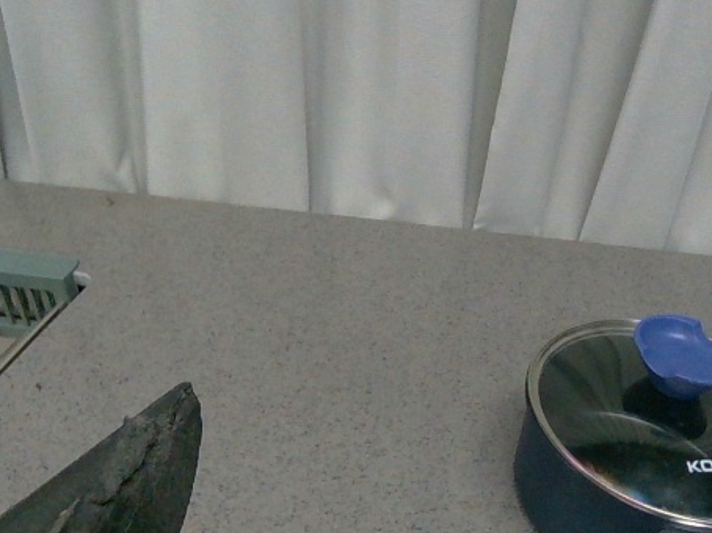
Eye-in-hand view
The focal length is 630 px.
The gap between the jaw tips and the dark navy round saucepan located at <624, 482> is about 26.6 centimeters.
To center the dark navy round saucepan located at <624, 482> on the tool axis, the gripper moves 11.0 centimeters to the right and 18.6 centimeters down.
